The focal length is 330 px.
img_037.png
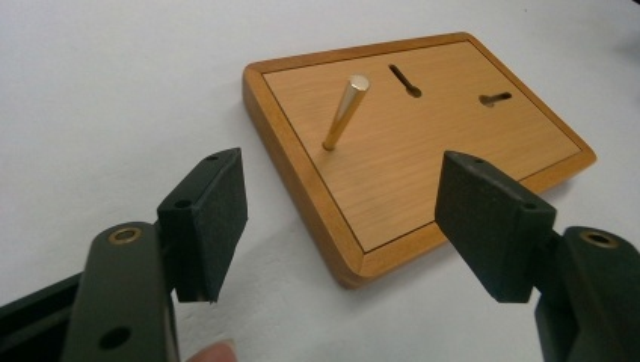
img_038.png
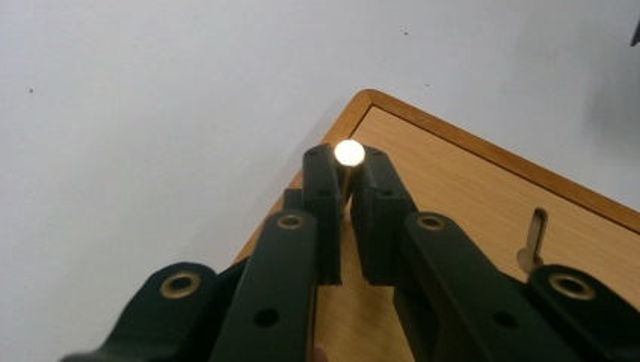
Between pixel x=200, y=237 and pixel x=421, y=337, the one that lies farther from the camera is pixel x=200, y=237.
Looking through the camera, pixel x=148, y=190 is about 140 millimeters away.
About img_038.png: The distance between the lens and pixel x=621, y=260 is 117 millimeters.
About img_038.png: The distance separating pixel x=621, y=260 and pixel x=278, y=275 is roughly 130 millimeters.
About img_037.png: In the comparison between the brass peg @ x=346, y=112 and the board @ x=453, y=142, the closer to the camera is the brass peg.
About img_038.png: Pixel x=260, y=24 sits 197 millimeters from the camera.
